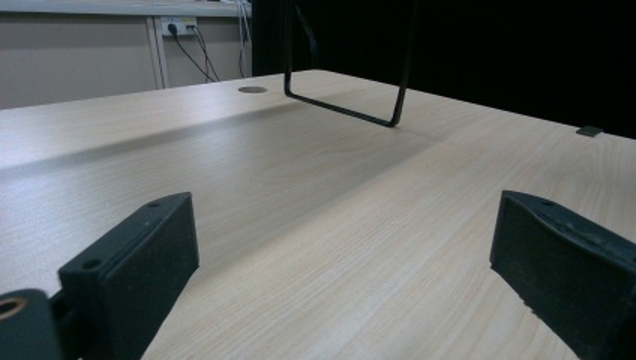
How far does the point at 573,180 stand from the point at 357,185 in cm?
21.6

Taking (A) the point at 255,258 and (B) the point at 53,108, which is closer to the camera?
(A) the point at 255,258

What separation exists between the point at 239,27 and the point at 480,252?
1855 millimetres

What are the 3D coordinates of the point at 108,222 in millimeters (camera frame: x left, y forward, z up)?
(138, 214, -28)

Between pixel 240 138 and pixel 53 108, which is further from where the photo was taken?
pixel 53 108

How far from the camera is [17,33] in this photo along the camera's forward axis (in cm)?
116.5

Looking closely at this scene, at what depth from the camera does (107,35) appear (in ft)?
4.42

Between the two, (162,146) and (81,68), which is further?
(81,68)

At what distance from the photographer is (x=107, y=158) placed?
29.7cm

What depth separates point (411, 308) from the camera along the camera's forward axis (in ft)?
0.55

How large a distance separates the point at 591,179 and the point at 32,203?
479mm

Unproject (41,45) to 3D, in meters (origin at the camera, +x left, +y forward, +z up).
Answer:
(1.041, 1.218, 0.506)

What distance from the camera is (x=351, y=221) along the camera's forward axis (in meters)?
0.23

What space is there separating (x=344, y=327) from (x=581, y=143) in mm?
424

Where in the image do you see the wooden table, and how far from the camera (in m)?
(300, 173), 0.291 m

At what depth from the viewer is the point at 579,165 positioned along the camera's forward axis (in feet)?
1.13

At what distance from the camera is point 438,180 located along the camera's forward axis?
29.5cm

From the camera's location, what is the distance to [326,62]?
147.5 centimetres
